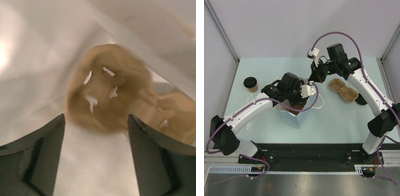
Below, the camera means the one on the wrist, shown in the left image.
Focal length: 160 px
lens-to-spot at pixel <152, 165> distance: 0.086 meters
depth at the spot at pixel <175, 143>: 0.084 meters
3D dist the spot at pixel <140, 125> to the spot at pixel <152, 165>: 0.032 meters
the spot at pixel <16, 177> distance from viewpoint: 0.063 meters
